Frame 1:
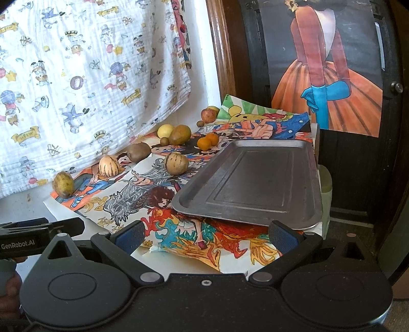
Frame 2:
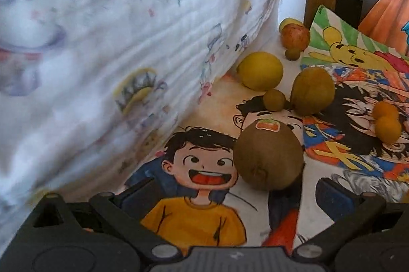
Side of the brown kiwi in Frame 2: right.
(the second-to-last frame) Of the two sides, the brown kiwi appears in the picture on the left.
